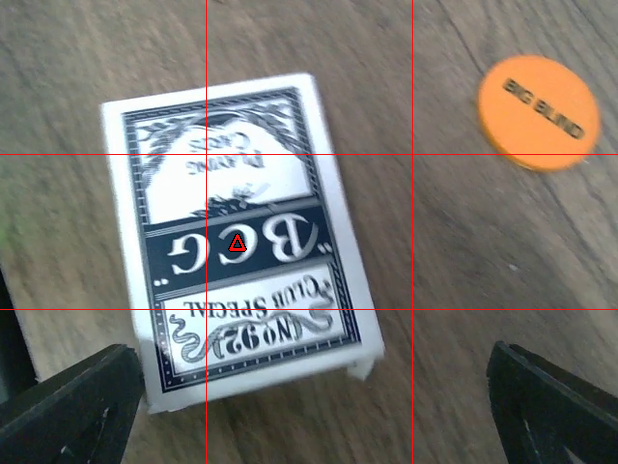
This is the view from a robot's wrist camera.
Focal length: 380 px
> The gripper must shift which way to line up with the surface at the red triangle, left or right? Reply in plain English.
Left, judging by the image.
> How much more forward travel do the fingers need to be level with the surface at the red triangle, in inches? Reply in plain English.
1.0 inches.
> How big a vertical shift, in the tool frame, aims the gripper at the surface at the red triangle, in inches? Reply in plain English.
Just 0.9 inches up.
